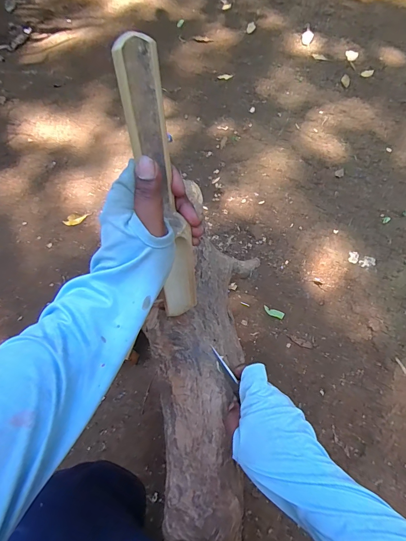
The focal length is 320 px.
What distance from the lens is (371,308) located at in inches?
41.32

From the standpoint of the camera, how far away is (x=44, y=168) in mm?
1342

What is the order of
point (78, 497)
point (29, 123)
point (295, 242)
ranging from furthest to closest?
point (29, 123)
point (295, 242)
point (78, 497)

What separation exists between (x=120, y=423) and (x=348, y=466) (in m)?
0.66

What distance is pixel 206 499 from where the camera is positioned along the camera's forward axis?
397mm

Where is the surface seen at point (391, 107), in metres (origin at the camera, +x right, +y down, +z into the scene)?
(0.896, -0.774, 1.520)

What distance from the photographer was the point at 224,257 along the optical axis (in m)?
0.54

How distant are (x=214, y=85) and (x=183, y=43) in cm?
37.4

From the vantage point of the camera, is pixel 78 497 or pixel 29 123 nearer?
pixel 78 497

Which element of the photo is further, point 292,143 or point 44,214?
point 292,143

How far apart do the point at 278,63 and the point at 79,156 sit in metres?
1.10

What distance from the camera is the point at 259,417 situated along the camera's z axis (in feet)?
1.13

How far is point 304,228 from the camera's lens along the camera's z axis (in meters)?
1.19

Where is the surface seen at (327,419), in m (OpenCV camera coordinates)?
(0.364, 0.436, 0.938)

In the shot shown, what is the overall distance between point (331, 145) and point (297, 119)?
195 millimetres

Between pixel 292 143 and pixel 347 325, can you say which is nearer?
pixel 347 325

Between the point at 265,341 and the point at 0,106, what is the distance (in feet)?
5.11

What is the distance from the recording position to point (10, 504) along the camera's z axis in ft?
0.71

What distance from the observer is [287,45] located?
5.571 ft

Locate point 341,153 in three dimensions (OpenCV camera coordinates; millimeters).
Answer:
(581, -492, 1345)

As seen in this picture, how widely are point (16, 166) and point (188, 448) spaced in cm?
135.7

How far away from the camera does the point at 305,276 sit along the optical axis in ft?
3.71

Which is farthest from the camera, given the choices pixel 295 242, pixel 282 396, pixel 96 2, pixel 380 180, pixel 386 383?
pixel 96 2
